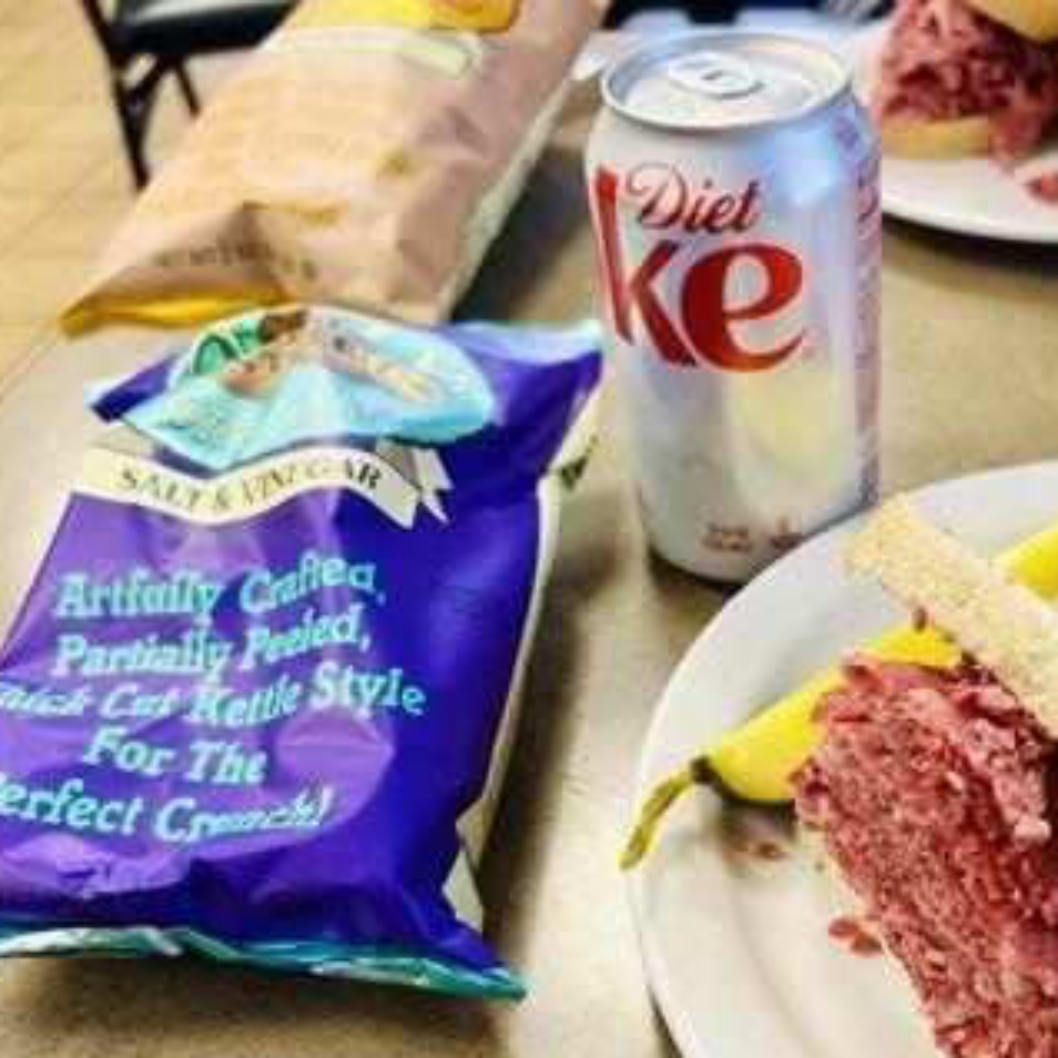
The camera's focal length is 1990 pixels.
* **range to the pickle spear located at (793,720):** 0.435 metres.
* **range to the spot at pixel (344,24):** 0.616 metres.
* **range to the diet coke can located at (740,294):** 0.451 metres.
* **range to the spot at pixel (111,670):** 0.442 metres.
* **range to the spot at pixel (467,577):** 0.460 metres.
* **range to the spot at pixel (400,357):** 0.501 metres.
